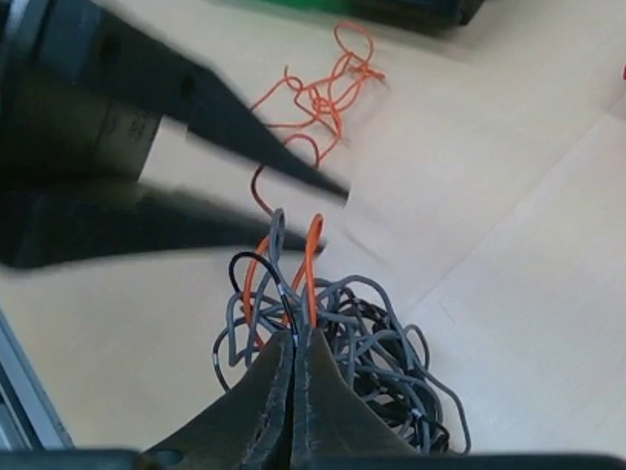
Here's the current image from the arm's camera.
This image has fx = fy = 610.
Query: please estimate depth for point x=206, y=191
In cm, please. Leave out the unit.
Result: 38.4
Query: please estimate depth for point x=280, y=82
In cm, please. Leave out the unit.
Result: 41.4
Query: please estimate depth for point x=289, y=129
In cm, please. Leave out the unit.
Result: 38.8
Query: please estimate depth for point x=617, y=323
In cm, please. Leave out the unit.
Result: 25.6
